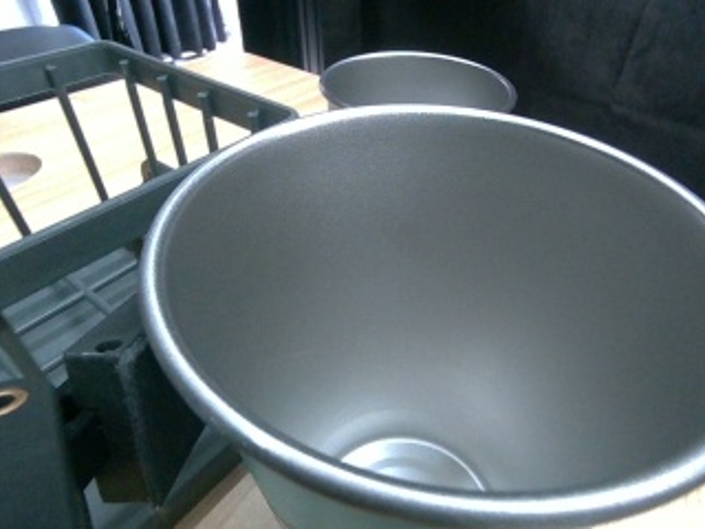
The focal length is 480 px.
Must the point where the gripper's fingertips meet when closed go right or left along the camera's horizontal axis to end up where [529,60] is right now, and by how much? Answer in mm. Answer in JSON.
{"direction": "right", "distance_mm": 377}

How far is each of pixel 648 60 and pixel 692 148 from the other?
0.18 metres

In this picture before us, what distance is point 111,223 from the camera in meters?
0.09

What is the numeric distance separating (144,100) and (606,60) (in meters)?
0.88

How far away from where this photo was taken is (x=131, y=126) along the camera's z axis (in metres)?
0.35

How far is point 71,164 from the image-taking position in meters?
0.31

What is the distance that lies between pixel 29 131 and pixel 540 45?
984mm

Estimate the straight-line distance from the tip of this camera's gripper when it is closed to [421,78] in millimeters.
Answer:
145

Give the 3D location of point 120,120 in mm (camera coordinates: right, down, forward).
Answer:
(-169, -106, 361)

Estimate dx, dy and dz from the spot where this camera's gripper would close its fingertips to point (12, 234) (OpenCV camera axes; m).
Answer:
(-0.192, -0.023, 0.144)

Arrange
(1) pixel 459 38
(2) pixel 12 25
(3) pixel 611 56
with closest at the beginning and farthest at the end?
(3) pixel 611 56 < (1) pixel 459 38 < (2) pixel 12 25

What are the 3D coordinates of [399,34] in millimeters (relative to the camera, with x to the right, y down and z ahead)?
(130, -623, 1285)

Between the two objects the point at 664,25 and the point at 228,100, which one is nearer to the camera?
the point at 228,100

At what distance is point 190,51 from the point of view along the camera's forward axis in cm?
213.7

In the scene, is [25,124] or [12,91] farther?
[25,124]

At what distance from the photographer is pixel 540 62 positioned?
3.336 ft

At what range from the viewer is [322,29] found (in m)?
1.30

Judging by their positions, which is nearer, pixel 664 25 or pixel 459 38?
pixel 664 25

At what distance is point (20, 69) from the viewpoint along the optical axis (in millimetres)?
147

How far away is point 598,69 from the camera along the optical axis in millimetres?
922

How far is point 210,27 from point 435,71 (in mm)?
2187

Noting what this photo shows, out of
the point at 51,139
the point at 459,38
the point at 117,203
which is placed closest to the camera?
the point at 117,203

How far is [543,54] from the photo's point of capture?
1.00m

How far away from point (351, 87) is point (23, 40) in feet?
3.54

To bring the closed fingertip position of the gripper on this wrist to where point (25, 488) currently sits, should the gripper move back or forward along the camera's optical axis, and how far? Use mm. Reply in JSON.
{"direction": "back", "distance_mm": 61}

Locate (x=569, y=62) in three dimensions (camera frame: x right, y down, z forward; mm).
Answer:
(453, -421, 964)

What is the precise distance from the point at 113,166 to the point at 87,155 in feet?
0.50
